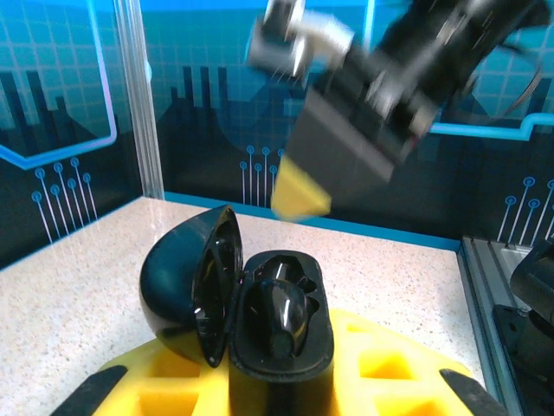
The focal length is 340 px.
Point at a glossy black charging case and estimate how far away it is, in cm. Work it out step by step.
Position in the image: (264, 308)
Opposite edges: (153, 248), (332, 360)
Size in pixels = √((332 - 153)² + (360 - 248)²) = 211 px
Physical size ≈ 4.0 cm
Distance = focal length · physical size / size in pixels = 340 · 4.0 / 211 = 6.4 cm
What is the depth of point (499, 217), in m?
0.623
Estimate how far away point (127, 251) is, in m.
0.601
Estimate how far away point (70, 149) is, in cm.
65.8
